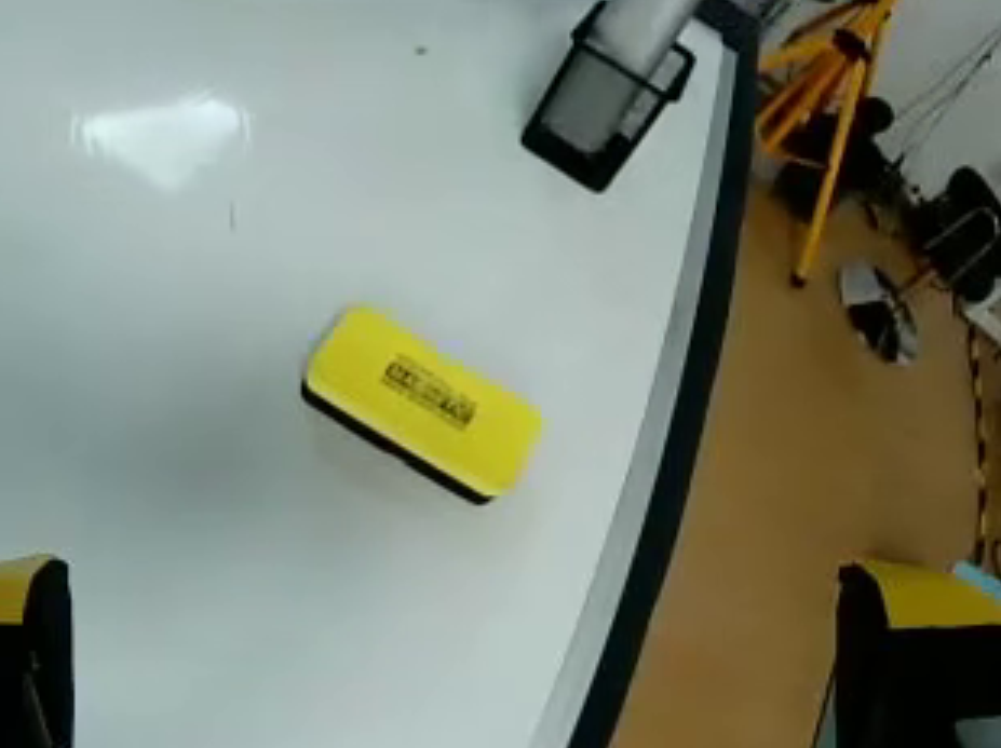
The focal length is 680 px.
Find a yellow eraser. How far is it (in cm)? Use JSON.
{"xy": [377, 377], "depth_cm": 31.2}
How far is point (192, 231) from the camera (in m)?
0.353
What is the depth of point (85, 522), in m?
0.252
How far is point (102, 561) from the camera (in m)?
0.246
